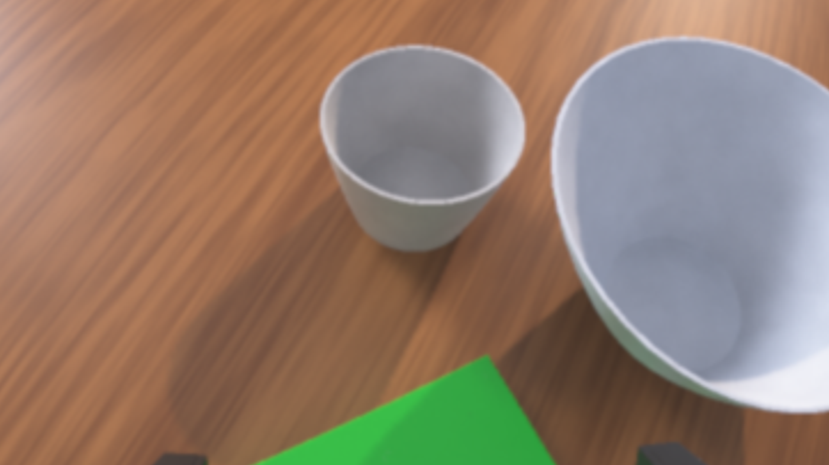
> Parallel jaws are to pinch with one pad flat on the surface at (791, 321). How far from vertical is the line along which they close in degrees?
59
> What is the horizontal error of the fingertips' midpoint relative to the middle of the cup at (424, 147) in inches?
5.2
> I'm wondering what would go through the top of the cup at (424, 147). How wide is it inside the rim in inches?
2.7
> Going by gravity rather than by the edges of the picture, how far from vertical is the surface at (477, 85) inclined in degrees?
11
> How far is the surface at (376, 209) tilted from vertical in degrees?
12
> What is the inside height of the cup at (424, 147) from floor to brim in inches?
1.8
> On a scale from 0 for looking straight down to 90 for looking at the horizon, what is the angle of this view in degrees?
32
